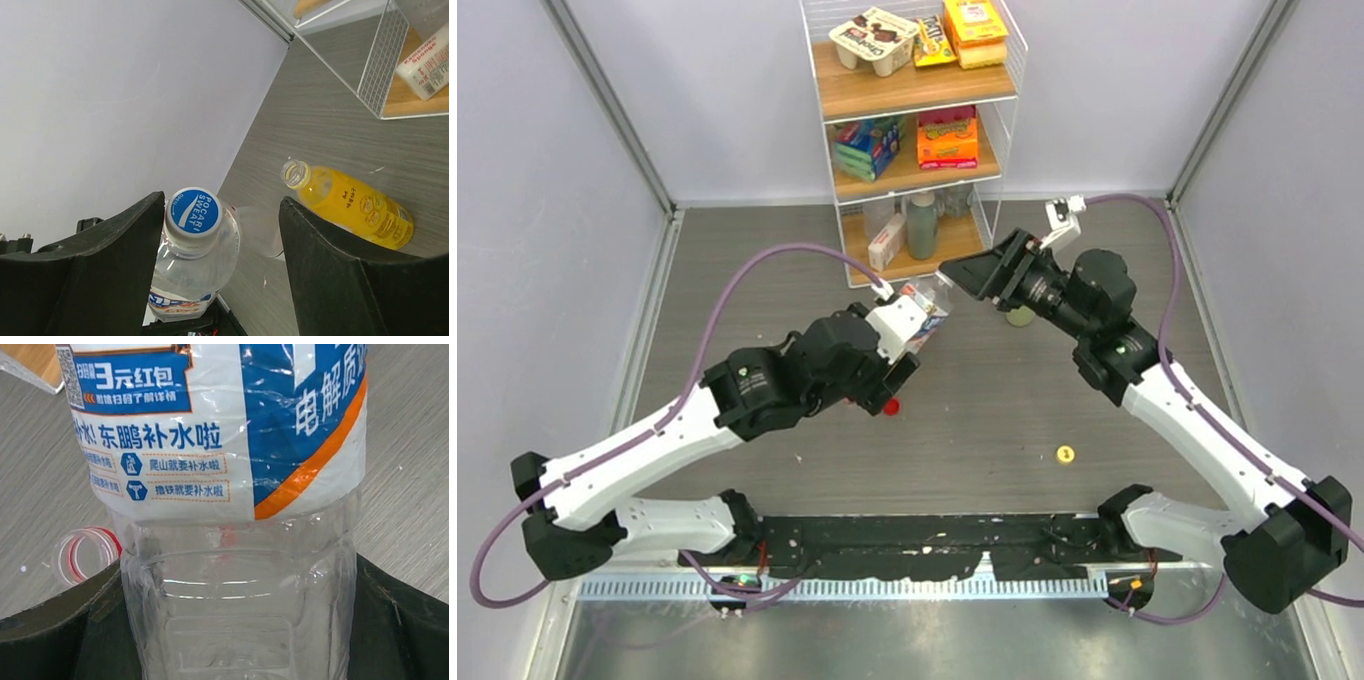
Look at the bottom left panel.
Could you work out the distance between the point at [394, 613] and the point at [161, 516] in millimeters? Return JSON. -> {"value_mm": 54}
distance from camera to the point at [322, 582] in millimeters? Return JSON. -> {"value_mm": 91}
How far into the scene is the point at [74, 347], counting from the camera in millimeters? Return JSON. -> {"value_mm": 69}
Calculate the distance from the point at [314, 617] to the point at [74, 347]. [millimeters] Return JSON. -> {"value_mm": 77}
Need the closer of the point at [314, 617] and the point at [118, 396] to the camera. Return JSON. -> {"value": "point at [118, 396]"}
